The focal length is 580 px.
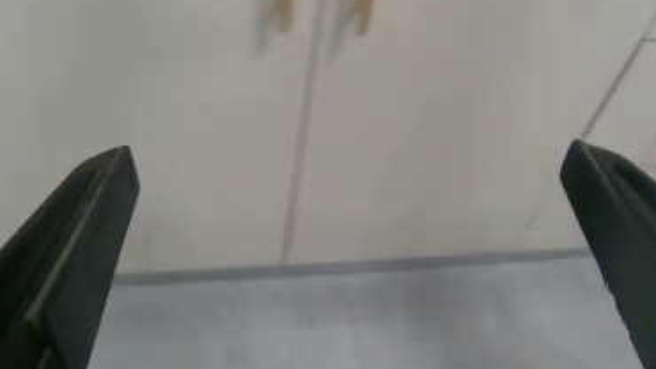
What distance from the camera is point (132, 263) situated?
84.7 cm

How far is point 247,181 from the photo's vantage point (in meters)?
0.764

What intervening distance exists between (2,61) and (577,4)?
0.617 meters

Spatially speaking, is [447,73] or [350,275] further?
[350,275]

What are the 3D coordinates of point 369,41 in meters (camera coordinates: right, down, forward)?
(0.044, -0.157, 0.636)

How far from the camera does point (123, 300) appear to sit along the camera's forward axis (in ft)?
3.084

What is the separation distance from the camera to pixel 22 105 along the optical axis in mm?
605

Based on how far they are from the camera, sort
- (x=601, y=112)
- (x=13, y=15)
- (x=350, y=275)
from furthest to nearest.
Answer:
(x=350, y=275), (x=601, y=112), (x=13, y=15)

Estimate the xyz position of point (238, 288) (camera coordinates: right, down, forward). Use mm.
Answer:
(-157, 179, 996)

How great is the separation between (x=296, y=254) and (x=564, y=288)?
55.5 centimetres

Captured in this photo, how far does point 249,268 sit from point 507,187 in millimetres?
452

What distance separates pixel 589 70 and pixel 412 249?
15.23 inches

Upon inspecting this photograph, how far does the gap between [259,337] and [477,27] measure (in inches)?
23.17

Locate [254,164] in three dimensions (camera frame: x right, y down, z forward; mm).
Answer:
(-96, -27, 740)

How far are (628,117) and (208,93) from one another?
1.903 feet

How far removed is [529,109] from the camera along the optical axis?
76.6cm

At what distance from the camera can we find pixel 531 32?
0.673 meters

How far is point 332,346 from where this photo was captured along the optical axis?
955 mm

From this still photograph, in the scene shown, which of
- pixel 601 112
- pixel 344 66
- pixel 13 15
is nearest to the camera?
pixel 13 15

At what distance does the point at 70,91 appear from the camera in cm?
60.5

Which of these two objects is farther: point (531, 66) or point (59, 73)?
point (531, 66)

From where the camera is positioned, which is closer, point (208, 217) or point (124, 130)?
point (124, 130)

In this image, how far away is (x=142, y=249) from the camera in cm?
82.4
